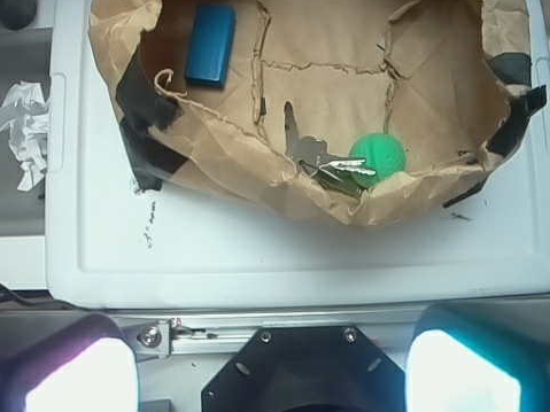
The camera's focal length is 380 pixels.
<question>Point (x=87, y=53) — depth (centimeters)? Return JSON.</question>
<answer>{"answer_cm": 30.4}</answer>
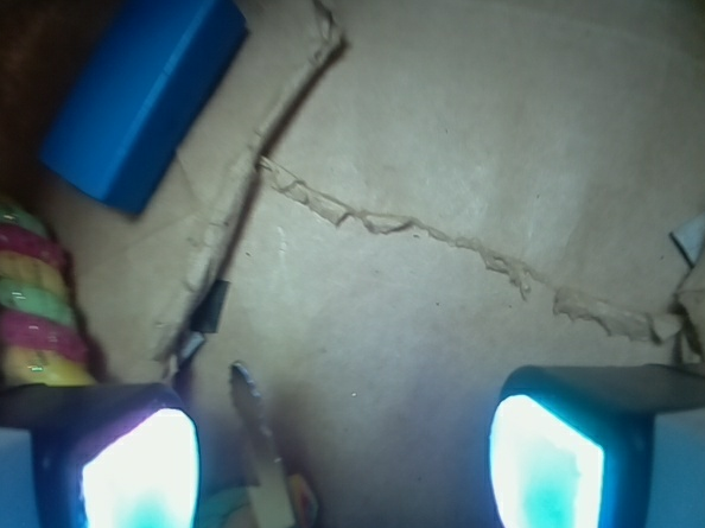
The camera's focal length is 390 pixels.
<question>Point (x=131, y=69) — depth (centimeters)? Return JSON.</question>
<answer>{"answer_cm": 9.4}</answer>
